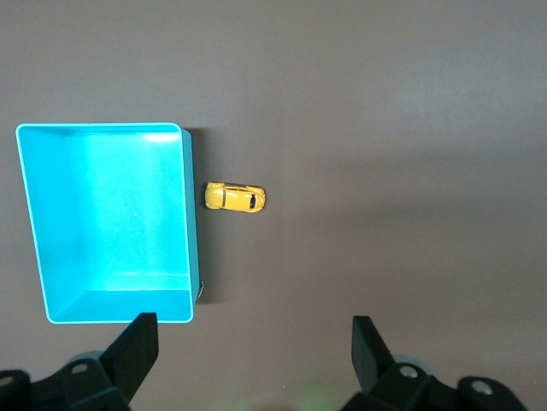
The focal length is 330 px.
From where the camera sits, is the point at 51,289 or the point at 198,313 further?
the point at 198,313

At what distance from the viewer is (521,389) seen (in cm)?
71.0

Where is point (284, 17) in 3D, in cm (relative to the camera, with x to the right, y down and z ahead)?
(1.3, -31.5, 54.2)

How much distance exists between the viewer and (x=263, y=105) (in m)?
0.57

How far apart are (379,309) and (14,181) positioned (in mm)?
725

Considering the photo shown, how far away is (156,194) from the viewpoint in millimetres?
602

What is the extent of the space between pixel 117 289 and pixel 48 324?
162 mm

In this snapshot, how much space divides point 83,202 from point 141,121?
0.18 metres

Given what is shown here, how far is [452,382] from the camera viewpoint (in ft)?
2.31

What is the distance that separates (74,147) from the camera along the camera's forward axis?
578mm

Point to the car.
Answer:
(235, 197)

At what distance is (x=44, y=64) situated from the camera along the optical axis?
1.799ft

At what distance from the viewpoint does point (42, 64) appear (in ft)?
1.80

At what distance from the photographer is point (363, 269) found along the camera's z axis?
0.64m

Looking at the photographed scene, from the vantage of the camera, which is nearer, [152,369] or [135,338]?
[135,338]

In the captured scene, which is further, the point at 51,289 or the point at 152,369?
the point at 152,369

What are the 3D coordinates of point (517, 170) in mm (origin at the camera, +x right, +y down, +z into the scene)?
(446, -71, 607)

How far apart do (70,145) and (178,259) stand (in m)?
0.28

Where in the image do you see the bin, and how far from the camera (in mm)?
[191, 215], 570 mm
